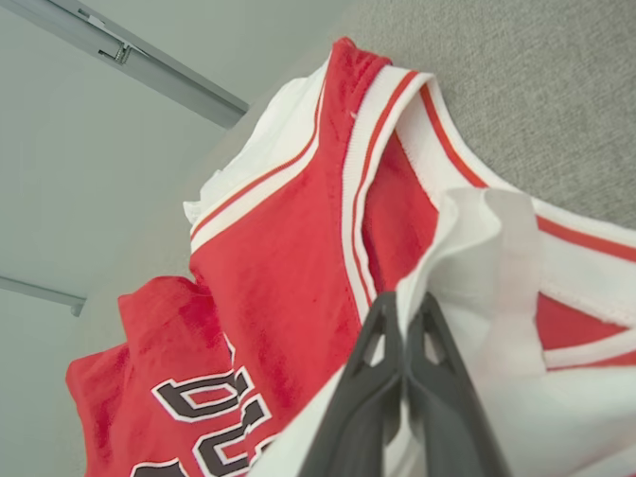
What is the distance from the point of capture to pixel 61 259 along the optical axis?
1.239 meters

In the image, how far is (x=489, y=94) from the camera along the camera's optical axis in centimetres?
16.1

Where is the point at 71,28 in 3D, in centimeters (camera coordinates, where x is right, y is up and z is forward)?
(-33.4, 28.6, 69.9)

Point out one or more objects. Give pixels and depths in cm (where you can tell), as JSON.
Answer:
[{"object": "sleeve", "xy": [502, 307]}, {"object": "jersey", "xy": [273, 260], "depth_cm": 22.6}]

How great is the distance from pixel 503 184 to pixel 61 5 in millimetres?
727

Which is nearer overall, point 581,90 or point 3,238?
point 581,90

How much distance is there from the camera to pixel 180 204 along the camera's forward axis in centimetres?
40.0

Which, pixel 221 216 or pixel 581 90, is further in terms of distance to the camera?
pixel 221 216

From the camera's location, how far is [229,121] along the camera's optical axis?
32.53 inches

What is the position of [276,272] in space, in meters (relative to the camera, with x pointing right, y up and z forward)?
(-0.019, -0.016, 0.222)

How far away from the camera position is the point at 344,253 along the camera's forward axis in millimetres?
176

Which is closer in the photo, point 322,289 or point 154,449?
point 322,289

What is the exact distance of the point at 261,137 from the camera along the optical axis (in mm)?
304

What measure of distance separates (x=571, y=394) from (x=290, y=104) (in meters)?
0.245

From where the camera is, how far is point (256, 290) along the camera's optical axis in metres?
0.223

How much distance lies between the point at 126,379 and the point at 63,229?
3.000 ft

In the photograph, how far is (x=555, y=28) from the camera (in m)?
0.149

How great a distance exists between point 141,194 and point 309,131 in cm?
83.6
